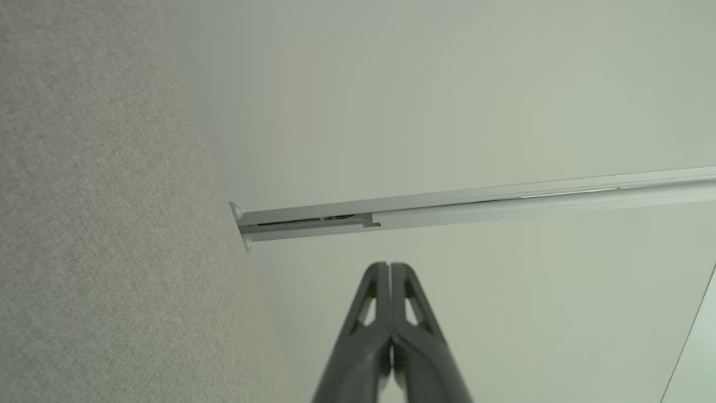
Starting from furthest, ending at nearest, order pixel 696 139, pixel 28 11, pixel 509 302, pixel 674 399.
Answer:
pixel 674 399, pixel 509 302, pixel 696 139, pixel 28 11

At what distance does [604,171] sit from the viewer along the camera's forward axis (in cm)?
71.1

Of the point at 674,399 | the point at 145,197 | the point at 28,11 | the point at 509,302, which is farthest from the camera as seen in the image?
the point at 674,399

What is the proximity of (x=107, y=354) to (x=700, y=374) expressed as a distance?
1.323m

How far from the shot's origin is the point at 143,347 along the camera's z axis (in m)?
0.228

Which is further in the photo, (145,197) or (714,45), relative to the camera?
(714,45)

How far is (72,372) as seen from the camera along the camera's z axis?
0.586 ft

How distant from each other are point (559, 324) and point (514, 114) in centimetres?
53.3

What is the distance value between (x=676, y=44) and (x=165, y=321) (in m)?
0.817

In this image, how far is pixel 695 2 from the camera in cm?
58.5

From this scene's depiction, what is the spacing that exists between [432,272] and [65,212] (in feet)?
2.322

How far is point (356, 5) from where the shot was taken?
61.8 centimetres

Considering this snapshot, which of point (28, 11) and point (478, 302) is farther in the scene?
point (478, 302)

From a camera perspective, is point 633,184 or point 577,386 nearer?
point 633,184

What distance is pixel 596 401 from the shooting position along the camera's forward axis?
987 millimetres

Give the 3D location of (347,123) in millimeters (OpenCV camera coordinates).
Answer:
(-16, -133, 695)

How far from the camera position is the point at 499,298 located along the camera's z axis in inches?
33.20

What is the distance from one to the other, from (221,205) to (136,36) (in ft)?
0.511

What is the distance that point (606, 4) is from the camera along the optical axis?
1.956 feet

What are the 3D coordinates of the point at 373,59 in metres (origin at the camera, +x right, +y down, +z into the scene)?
(0.025, -0.224, 0.649)

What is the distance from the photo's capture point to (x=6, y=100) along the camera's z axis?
18.0 cm

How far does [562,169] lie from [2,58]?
75.8cm

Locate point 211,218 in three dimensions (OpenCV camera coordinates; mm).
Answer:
(-130, 16, 363)
